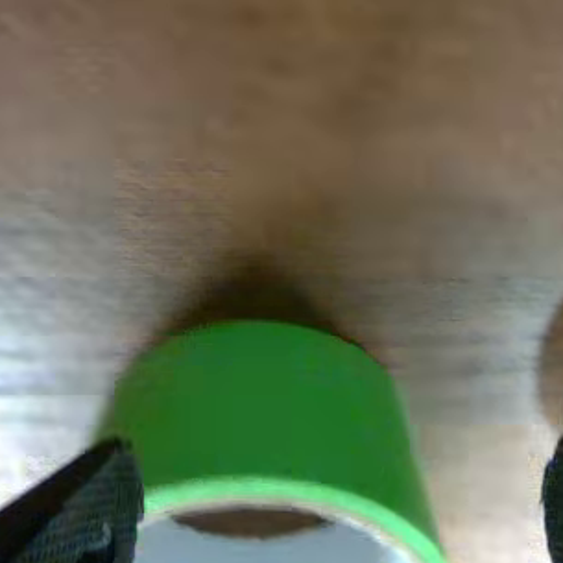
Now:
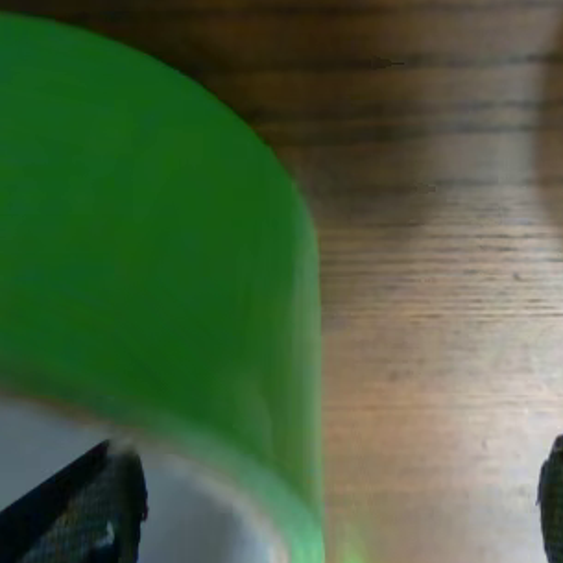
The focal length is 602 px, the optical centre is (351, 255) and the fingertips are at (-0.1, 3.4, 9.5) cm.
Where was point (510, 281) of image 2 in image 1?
[527, 452]
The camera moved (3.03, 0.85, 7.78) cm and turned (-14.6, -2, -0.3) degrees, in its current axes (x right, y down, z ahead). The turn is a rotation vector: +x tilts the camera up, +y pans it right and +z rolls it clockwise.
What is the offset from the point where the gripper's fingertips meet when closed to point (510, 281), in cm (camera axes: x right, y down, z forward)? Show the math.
In image 1: (527, 452)
Lens distortion: small, but the parallax is too slight for a reliable depth
Estimated depth: about 11.4 cm
Right of the camera = (x - centre x) * depth / focal length = (510 - 351) * 11.4 / 602 = 3.0 cm
Down from the camera = (y - centre y) * depth / focal length = (281 - 255) * 11.4 / 602 = 0.5 cm
Offset = (right, down, depth) - fingertips = (3.0, 0.5, 11.4) - (-0.1, 3.4, 9.5) = (3.1, -2.9, 1.9) cm
Between the fingers? no
